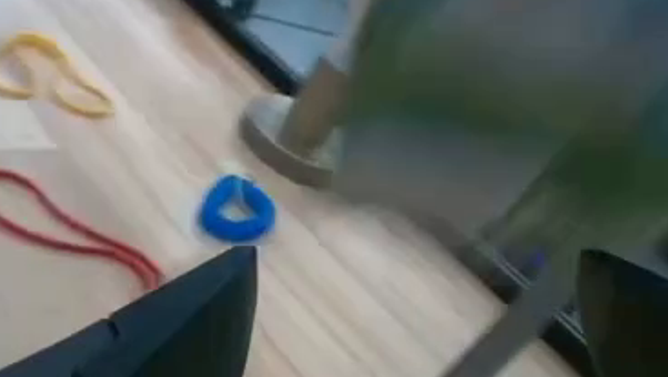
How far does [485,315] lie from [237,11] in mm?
421

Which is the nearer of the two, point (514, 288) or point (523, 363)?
point (523, 363)

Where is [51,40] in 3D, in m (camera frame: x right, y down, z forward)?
(-0.186, -0.098, 0.398)

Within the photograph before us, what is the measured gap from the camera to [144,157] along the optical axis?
34.8cm

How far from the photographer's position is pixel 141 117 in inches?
15.01

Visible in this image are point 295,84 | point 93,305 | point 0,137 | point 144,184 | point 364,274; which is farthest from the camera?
point 295,84

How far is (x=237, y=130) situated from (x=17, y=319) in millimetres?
242

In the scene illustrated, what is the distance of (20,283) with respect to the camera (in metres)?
0.23

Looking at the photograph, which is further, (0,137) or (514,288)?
(514,288)

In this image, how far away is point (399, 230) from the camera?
45.0 centimetres

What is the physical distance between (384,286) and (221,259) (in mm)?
285

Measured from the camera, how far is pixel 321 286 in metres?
0.34

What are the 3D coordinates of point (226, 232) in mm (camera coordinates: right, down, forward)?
(-57, 23, 324)

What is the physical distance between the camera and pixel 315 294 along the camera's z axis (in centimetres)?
33.0

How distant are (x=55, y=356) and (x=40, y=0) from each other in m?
0.44

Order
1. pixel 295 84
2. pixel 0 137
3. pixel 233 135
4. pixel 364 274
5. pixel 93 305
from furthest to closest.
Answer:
pixel 295 84, pixel 233 135, pixel 364 274, pixel 0 137, pixel 93 305

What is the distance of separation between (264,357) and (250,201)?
0.11 m

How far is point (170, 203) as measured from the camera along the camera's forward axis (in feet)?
1.07

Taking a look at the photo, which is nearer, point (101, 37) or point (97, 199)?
point (97, 199)

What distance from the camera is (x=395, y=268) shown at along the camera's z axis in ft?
1.31

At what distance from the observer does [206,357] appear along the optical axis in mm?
84

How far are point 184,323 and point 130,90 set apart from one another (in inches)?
14.03

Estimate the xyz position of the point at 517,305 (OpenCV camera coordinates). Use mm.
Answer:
(72, 45, 226)
